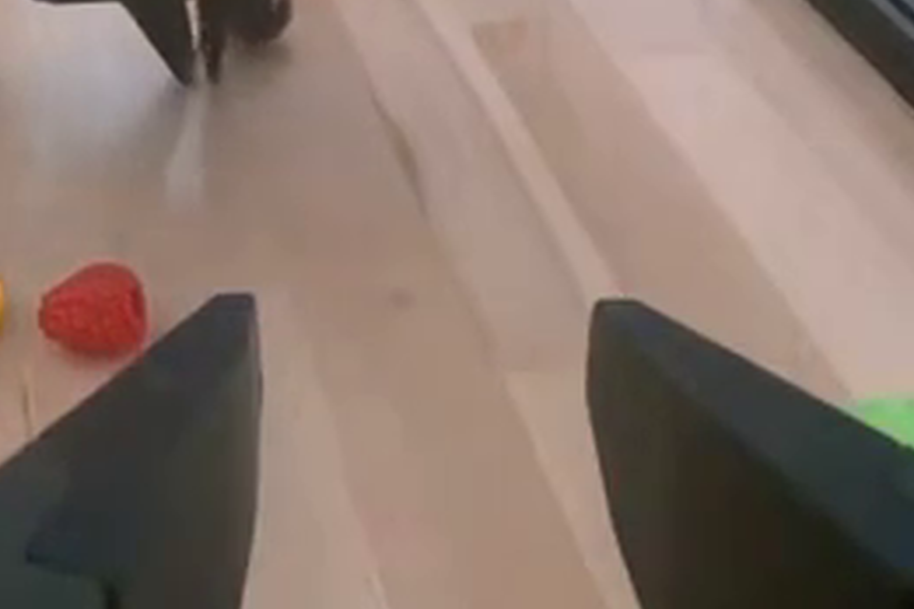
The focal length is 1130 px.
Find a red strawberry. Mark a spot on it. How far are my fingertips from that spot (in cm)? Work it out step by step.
Where the fingertips would meet: pixel (410, 371), depth ≈ 10.9 cm
Red strawberry: pixel (99, 299), depth ≈ 28.9 cm
Forward = object depth − fingertip depth = 28.9 − 10.9 = 18.0 cm
Right of the fingertips ≈ -6.2 cm
Down from the fingertips ≈ 1.2 cm
Straight-line distance = √(forward² + right² + down²) = √(18.0² + (-6.2)² + 1.2²) = 19.1 cm
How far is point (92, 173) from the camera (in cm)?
34.9
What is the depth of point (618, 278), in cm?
33.3
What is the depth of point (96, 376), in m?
0.291
